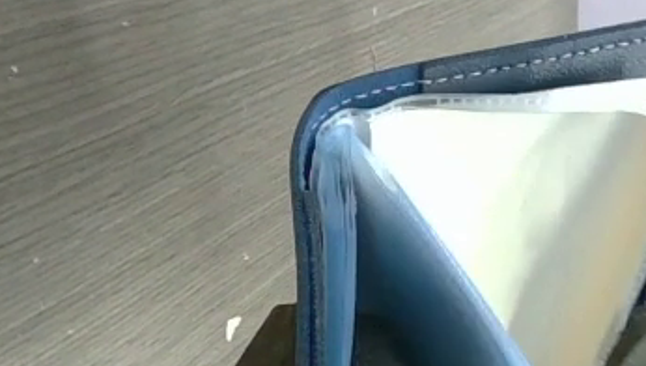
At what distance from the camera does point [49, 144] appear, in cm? 23.0 cm
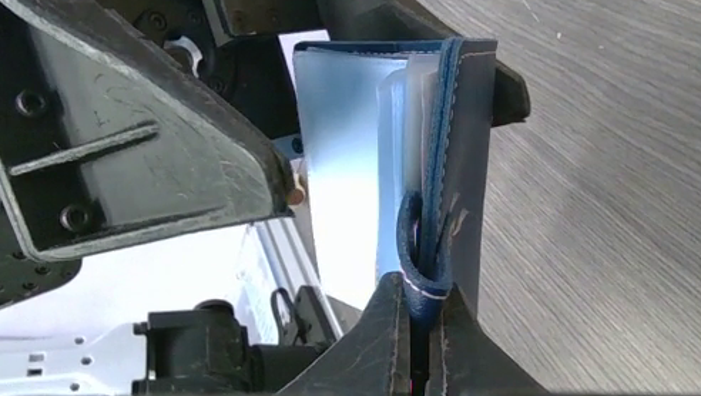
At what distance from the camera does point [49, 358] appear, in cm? 44.8 cm
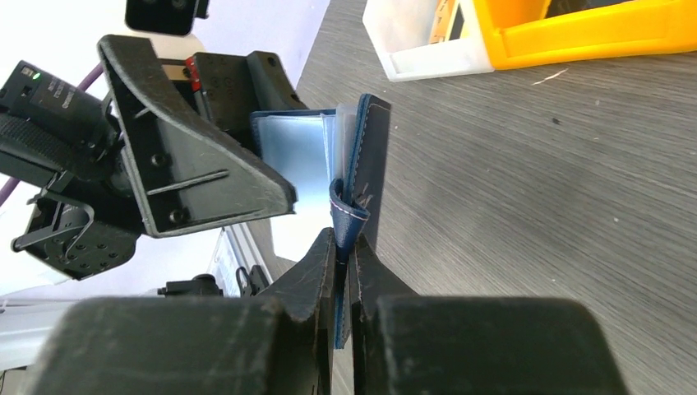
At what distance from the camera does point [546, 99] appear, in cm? 26.0 cm
